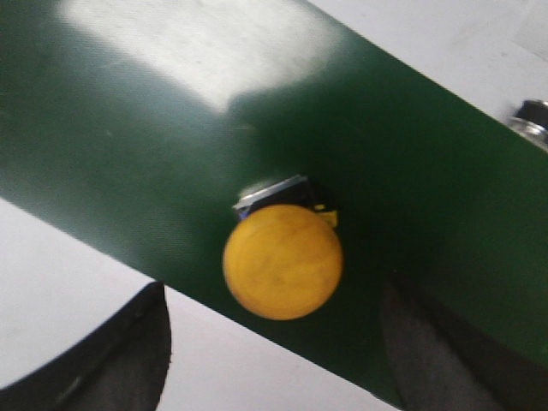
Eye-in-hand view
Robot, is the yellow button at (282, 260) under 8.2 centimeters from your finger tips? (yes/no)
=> yes
